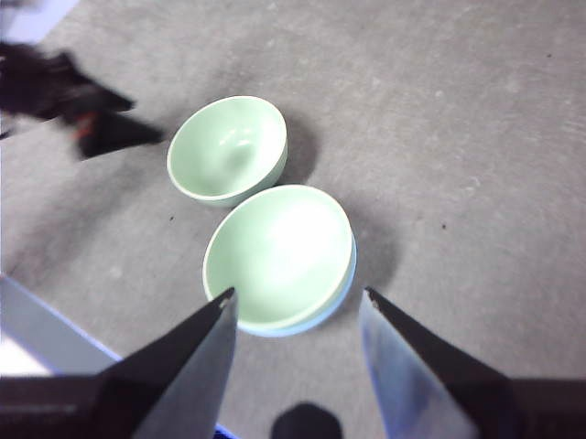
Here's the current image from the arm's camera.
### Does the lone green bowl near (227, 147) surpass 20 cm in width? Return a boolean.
false

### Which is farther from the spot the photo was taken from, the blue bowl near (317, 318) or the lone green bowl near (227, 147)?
the lone green bowl

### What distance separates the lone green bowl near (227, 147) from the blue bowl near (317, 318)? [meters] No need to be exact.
0.26 m

